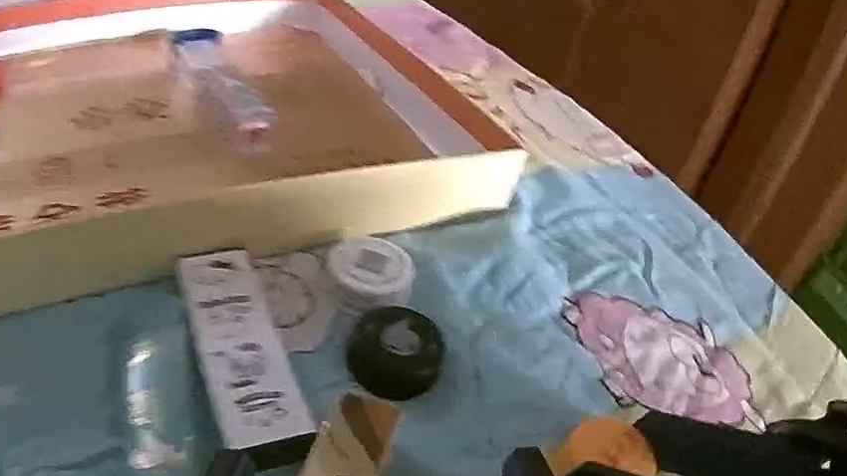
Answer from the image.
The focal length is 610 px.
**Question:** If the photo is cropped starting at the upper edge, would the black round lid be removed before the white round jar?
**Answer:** no

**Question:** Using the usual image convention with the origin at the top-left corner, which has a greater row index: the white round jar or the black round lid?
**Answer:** the black round lid

